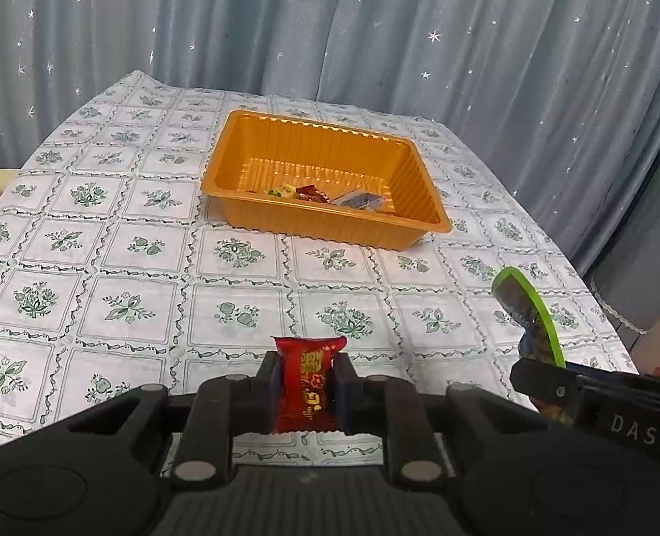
Measured point to point, the surface at (x=244, y=274) and the orange tray located at (x=415, y=232) are 0.195 m apart.
Going straight from the worktop located at (x=122, y=261) to the red snack packet located at (x=307, y=383) covers 0.299 m.
The camera sees the orange tray located at (x=415, y=232) at a depth of 0.430 m.
The distance from the camera to the surface at (x=491, y=303) comes out to 0.434 m.
